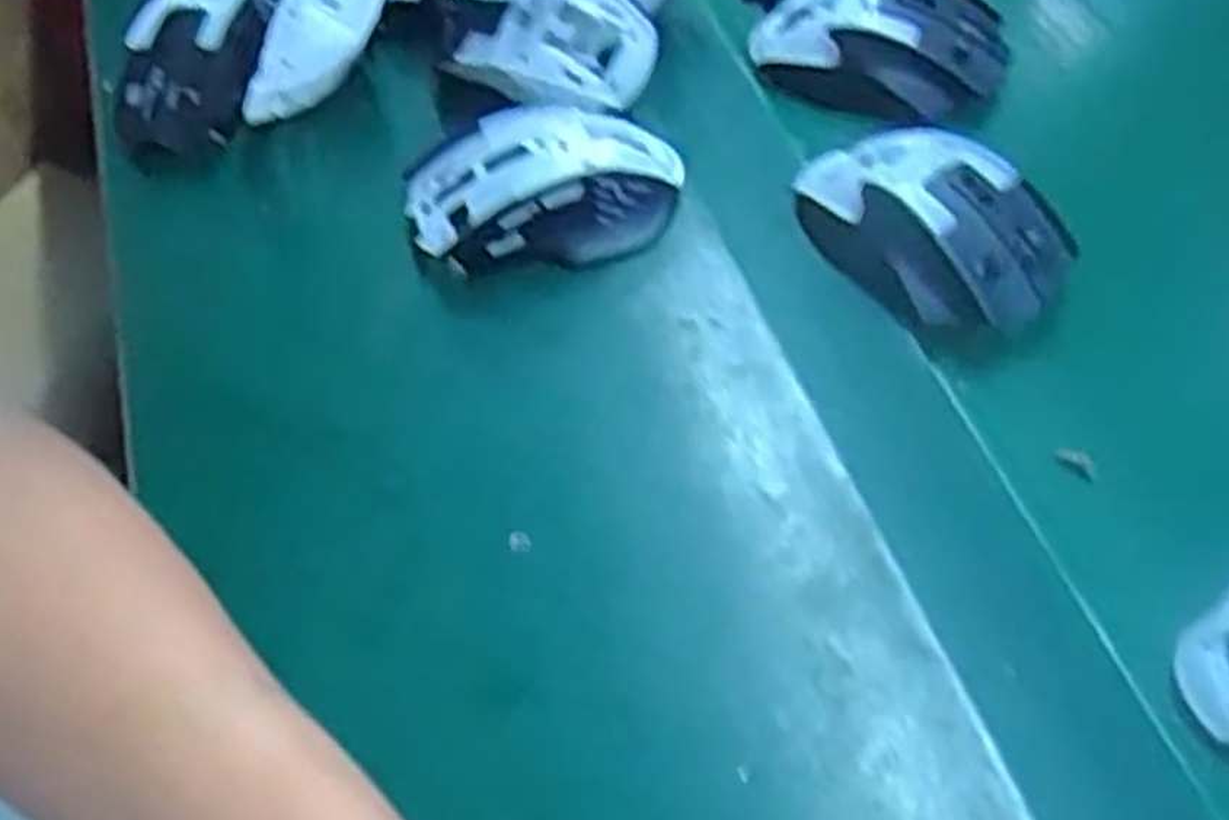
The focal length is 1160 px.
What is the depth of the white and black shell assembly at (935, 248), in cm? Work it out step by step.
Edges: (829, 150), (1043, 324)
Actual size ≈ 10.9 cm
Size in the image = √((1043 − 829)² + (324 − 150)²) = 276 px
Distance = focal length × actual size ÷ size in the image = 1160 × 10.9 ÷ 276 = 45.8 cm
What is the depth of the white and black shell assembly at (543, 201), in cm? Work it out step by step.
Edges: (404, 199), (684, 177)
Actual size ≈ 11.8 cm
Size in the image = √((684 − 404)² + (199 − 177)²) = 281 px
Distance = focal length × actual size ÷ size in the image = 1160 × 11.8 ÷ 281 = 48.7 cm
